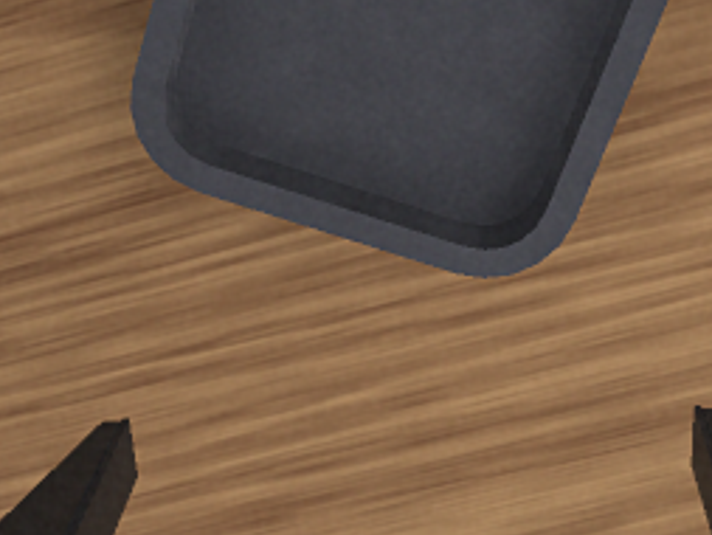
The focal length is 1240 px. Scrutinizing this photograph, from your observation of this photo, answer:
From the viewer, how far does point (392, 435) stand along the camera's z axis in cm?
34.4

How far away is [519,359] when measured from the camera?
0.33m

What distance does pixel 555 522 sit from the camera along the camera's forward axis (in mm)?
353

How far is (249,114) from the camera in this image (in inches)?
11.95

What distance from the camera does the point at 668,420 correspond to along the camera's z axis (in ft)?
1.10
